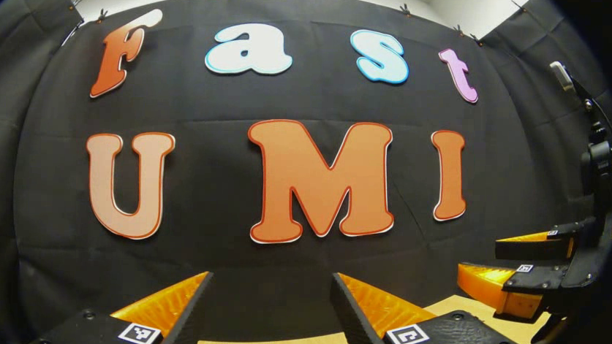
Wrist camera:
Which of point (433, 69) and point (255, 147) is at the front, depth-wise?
point (255, 147)
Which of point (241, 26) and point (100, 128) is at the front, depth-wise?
point (100, 128)
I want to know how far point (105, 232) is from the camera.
about 39.4 centimeters
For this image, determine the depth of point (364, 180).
about 56.1 centimeters
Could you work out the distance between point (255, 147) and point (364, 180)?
about 27.6 centimeters
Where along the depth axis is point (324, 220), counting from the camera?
about 53.2 centimeters
